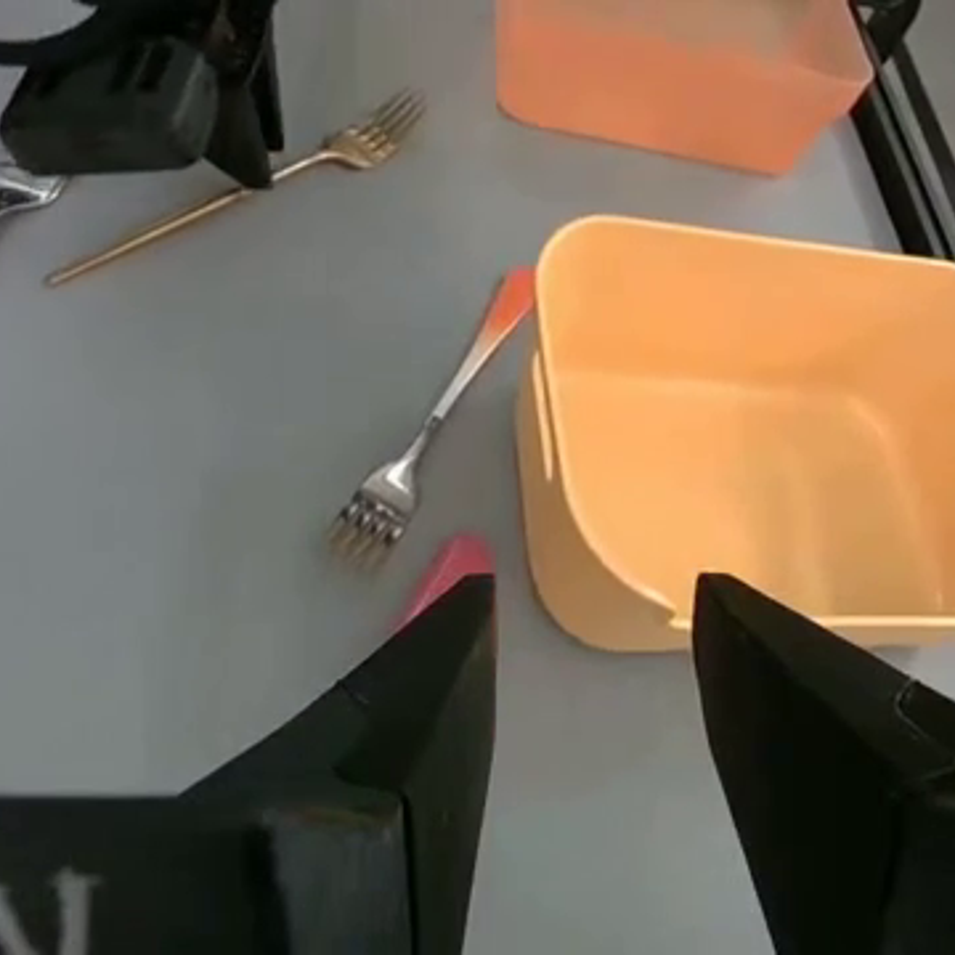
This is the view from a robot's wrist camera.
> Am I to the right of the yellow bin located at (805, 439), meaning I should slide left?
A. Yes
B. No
B. No
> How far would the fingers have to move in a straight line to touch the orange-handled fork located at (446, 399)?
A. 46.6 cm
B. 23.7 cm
B. 23.7 cm
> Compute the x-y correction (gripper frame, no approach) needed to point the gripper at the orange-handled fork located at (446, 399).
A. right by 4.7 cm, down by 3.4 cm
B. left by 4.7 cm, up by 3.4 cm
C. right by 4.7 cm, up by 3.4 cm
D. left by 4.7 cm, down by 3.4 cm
D. left by 4.7 cm, down by 3.4 cm
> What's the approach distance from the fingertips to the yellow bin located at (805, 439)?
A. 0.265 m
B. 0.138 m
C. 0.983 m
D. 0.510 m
A. 0.265 m
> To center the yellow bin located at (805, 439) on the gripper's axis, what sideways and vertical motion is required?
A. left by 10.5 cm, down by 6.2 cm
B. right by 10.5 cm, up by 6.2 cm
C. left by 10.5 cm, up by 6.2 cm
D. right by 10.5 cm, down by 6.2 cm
D. right by 10.5 cm, down by 6.2 cm
